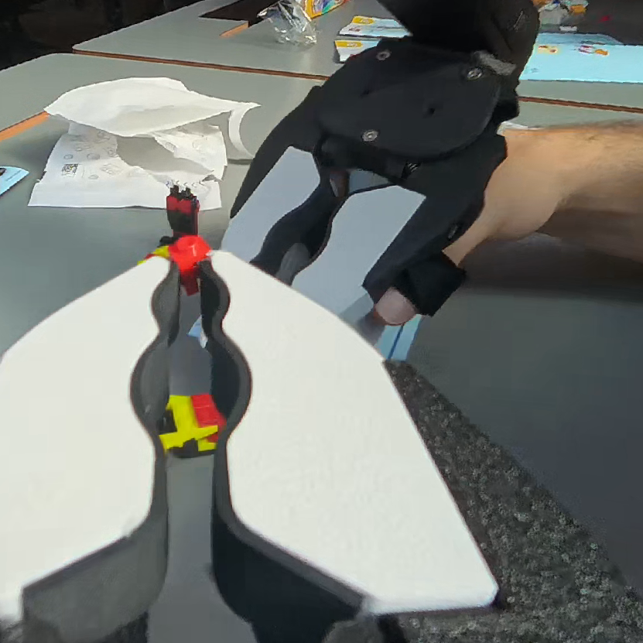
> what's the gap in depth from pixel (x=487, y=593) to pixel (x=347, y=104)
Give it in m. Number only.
0.191
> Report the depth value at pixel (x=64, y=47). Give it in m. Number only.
3.266
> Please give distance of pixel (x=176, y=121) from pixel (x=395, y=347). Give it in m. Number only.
0.263
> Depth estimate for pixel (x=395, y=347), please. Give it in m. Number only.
0.304
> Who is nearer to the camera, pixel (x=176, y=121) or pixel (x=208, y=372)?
pixel (x=208, y=372)
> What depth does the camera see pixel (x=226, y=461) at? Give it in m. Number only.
0.078
